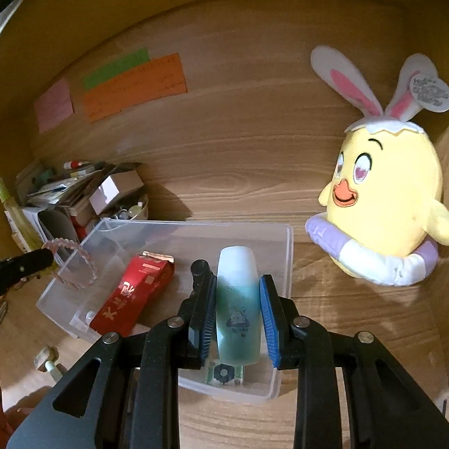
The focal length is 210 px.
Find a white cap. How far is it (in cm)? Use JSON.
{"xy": [236, 264], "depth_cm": 11.9}
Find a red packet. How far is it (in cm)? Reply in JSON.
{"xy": [149, 271], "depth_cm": 24.3}
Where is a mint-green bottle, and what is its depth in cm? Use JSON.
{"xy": [238, 292], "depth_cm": 10.7}
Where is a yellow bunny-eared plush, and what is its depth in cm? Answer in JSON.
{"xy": [387, 207], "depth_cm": 14.8}
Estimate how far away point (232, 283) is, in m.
0.11
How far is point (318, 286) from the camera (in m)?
0.23
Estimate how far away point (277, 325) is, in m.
0.07
